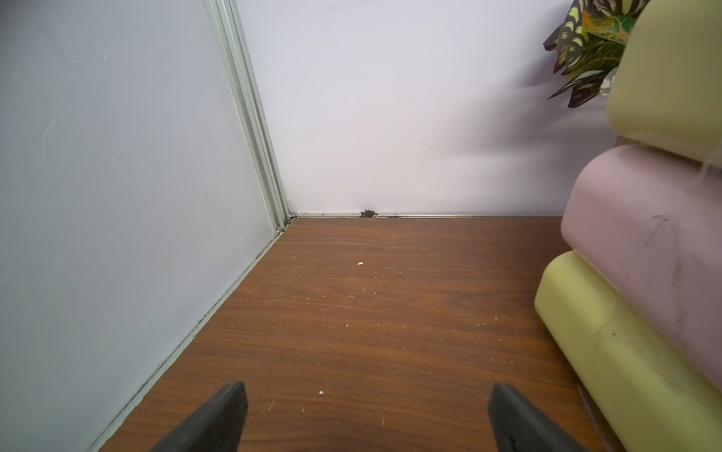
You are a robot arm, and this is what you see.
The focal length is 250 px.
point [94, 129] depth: 23.9 centimetres.
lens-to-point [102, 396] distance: 24.7 centimetres.
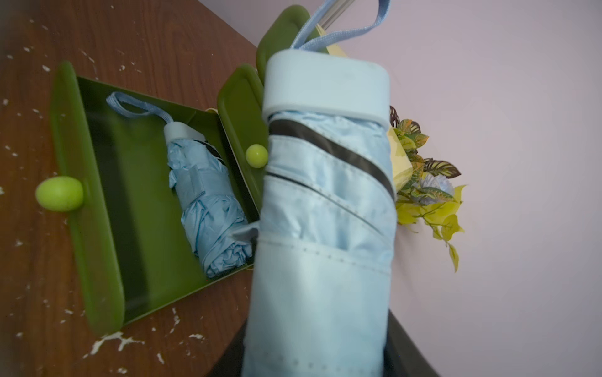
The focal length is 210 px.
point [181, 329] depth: 21.5 centimetres.
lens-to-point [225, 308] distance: 26.0 centimetres.
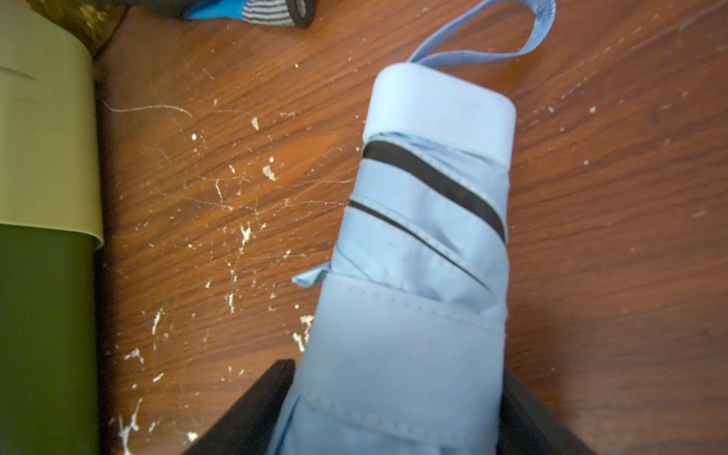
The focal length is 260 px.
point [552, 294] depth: 9.4 centimetres.
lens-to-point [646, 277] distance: 8.6 centimetres.
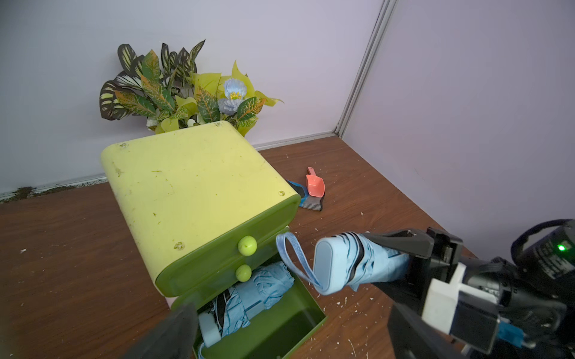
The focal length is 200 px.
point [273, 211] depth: 25.7 centimetres.
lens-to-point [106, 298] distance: 34.7 centimetres.
